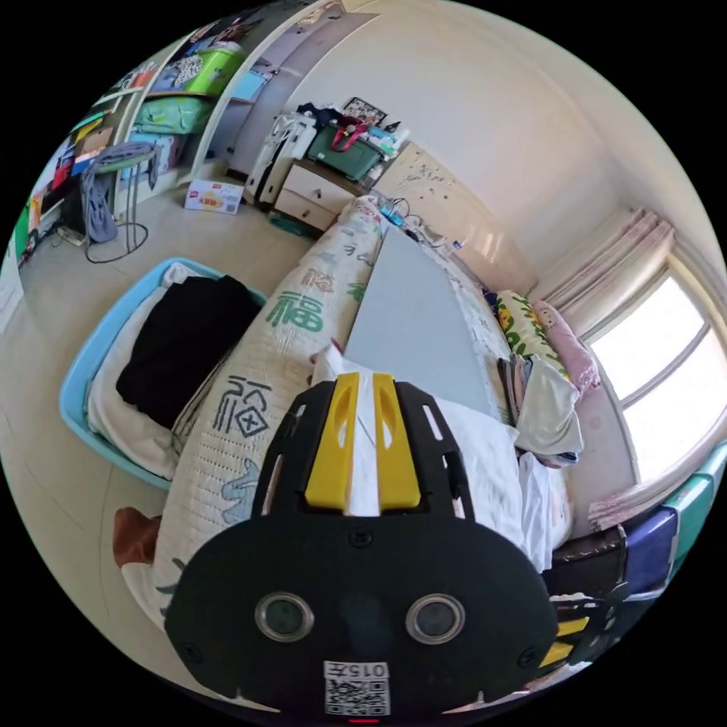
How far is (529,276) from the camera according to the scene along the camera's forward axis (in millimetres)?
1940

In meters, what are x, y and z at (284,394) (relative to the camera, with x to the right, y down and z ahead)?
(-0.102, 0.030, 0.252)

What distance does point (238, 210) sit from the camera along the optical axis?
3.751 ft

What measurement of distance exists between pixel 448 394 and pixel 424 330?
0.194 metres

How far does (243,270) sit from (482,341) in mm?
1262

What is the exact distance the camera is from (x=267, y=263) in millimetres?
1061

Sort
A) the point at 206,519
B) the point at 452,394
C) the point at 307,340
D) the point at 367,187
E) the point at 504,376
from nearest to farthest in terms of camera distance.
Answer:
the point at 206,519, the point at 307,340, the point at 452,394, the point at 504,376, the point at 367,187

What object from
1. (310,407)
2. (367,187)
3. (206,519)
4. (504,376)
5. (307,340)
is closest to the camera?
(310,407)

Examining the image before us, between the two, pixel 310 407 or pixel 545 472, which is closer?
pixel 310 407

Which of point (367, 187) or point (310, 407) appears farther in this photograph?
point (367, 187)

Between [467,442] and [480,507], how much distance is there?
12.5 cm

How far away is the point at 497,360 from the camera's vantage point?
84.9 cm

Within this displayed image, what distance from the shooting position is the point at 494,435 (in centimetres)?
43.0

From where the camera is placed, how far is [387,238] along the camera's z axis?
34.54 inches

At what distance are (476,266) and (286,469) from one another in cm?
250.2

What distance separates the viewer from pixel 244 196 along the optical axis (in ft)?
3.588

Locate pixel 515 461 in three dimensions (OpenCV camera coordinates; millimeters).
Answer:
(388, 238, 441)

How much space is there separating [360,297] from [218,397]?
0.371 metres

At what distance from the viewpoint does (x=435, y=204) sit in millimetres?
1506

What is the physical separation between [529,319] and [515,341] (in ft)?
0.960

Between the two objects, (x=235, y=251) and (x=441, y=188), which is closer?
(x=235, y=251)

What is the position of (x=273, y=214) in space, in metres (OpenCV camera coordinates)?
(-0.697, -1.167, 1.252)

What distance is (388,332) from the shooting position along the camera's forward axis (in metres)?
0.440
